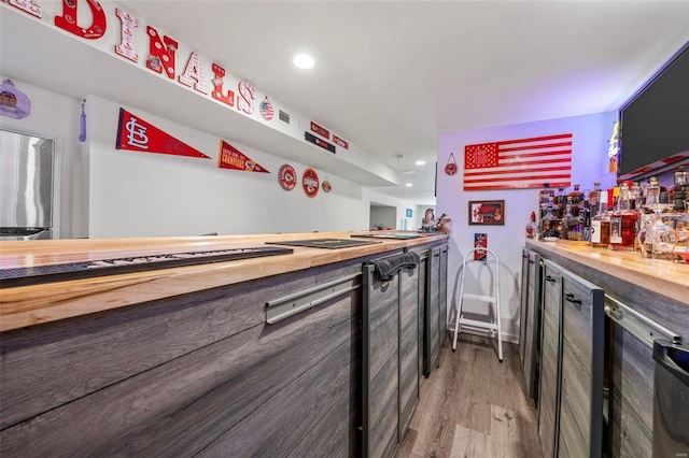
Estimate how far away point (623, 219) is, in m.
1.211
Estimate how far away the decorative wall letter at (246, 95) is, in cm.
255.3
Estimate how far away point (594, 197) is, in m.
2.041
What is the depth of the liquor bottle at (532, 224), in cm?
302.0
